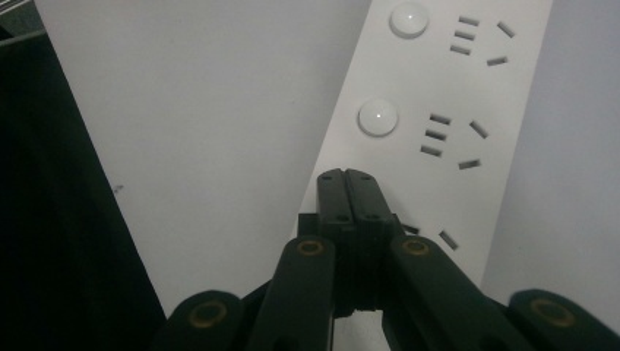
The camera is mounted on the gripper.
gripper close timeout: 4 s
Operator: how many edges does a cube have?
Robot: 12 edges
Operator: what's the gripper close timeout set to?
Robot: 4 s
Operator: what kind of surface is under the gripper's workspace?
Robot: It's a plain, pale, whitish-grey flat surface.
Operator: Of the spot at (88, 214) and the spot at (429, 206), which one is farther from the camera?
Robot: the spot at (88, 214)
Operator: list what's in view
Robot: black gripper, white power strip, pale surface, dark area at left
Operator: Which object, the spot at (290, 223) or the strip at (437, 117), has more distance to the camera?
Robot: the spot at (290, 223)
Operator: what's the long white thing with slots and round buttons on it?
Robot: It looks like a power strip with a button beside each socket.
